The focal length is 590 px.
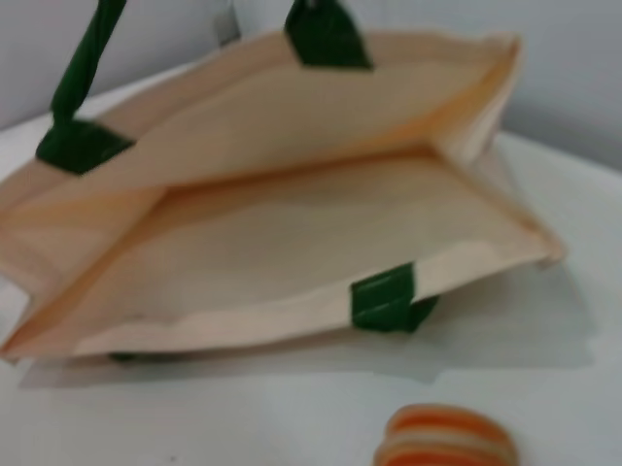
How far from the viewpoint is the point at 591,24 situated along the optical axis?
0.443 meters

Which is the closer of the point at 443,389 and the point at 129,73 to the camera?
the point at 443,389

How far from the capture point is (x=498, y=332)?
0.347 m

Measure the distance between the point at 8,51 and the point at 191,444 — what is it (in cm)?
65.9

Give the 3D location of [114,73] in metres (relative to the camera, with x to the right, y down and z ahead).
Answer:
(-0.298, -0.237, 0.871)

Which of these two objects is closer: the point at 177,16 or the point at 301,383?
the point at 301,383

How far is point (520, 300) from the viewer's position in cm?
36.4

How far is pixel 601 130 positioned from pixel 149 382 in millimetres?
392

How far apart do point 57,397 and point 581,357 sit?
1.027ft

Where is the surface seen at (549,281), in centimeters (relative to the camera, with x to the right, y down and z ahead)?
(14.6, 2.9, 37.2)

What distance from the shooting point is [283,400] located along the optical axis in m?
0.339

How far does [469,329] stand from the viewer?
35.3 cm

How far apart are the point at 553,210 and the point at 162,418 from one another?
0.301 metres

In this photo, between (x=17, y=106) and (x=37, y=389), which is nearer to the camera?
(x=37, y=389)

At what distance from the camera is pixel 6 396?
382 millimetres

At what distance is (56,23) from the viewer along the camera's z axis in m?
0.798

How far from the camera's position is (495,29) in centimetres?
52.4
